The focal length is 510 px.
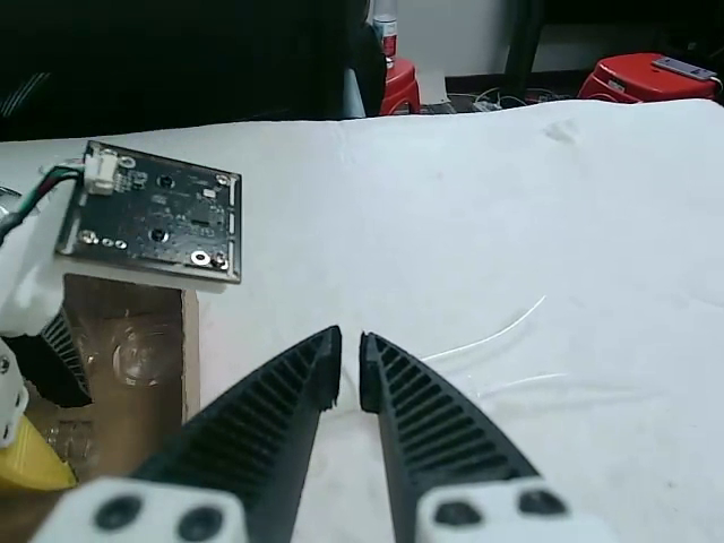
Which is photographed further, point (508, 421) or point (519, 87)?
point (519, 87)

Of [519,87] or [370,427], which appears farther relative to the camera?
[519,87]

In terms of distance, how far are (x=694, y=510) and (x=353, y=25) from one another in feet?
1.838

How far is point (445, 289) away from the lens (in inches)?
12.12

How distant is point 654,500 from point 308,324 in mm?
182

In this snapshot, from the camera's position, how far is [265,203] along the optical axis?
0.371m

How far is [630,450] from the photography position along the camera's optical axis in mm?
231

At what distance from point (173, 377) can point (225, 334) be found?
0.114ft

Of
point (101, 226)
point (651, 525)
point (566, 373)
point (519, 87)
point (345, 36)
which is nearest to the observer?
point (101, 226)

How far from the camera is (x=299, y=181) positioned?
1.290ft

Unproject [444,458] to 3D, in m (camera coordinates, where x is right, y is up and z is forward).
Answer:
(0.012, -0.033, 0.089)

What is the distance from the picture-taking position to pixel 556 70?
207.4 cm

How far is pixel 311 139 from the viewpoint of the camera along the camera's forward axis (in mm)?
443

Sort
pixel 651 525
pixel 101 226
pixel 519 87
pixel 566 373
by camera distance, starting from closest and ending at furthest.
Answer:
pixel 101 226
pixel 651 525
pixel 566 373
pixel 519 87

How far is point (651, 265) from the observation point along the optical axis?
0.327 metres

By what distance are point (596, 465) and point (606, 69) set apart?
144.9cm

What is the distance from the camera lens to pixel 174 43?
0.514 m

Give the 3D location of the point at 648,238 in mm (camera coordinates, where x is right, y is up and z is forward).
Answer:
(187, 23, 349)

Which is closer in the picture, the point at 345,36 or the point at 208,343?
the point at 208,343

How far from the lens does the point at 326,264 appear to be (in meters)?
0.322

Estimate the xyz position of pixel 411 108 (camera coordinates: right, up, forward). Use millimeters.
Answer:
(101, 443, 1381)

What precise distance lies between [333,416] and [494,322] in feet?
0.351

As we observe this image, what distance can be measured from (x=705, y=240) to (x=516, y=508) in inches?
13.65
